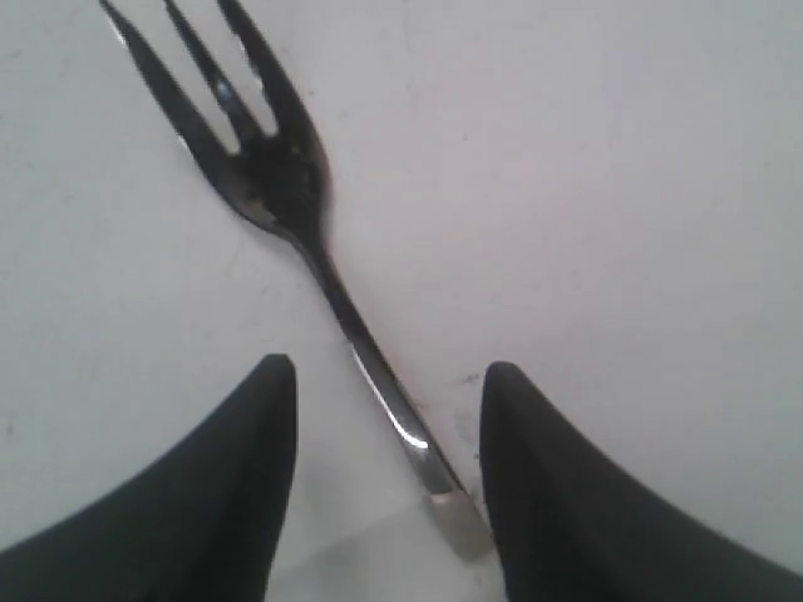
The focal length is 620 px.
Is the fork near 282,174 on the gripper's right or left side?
left
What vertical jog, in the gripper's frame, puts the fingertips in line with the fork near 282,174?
Move 1.8 inches up.
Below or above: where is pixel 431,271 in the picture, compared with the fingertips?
Pixel 431,271 appears above the fingertips in the picture.
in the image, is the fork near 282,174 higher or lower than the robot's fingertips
The fork near 282,174 is higher in the image.
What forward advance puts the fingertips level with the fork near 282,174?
0.9 inches or so.
